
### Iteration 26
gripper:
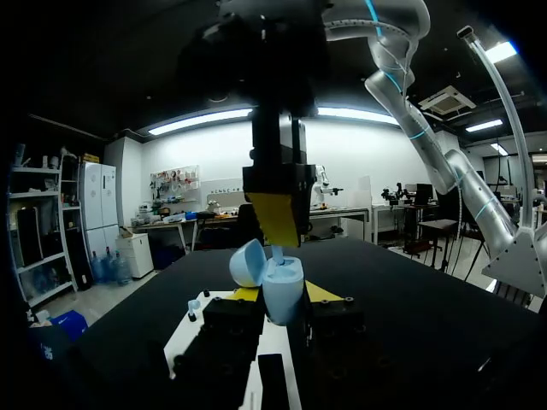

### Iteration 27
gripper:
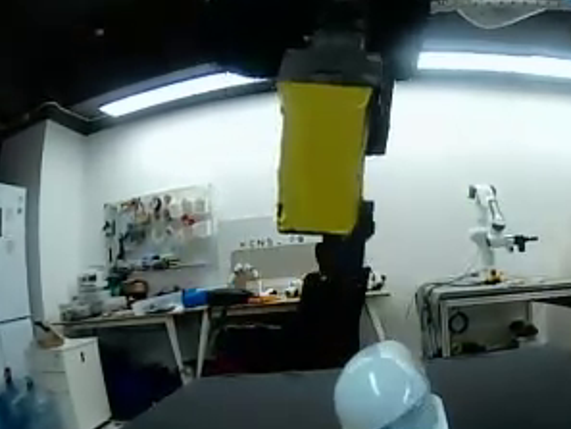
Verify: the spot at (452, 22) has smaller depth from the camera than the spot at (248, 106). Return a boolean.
True
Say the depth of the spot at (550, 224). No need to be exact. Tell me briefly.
Depth: 9 feet.
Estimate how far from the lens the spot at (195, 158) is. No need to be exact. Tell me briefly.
Looks like 12 feet.
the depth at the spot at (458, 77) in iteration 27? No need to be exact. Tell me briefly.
Roughly 10 feet.
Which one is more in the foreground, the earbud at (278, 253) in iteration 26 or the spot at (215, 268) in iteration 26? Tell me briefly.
The earbud at (278, 253) in iteration 26, I think.
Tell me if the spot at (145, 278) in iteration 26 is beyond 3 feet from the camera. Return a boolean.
True
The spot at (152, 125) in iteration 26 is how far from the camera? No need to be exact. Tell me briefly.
8 feet or so.
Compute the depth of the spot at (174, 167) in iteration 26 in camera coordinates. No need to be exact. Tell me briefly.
Close to 10 feet.
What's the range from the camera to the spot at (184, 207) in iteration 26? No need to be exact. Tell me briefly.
About 10 feet from the camera.
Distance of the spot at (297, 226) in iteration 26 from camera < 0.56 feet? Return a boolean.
True
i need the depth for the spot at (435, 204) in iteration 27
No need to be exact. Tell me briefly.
That's 10 feet.
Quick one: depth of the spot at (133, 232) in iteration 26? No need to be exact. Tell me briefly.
Approximately 8 feet.
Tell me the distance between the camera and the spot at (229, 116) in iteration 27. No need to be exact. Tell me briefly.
12 feet, roughly.
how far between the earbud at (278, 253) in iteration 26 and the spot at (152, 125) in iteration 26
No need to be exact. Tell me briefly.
13 feet or so.
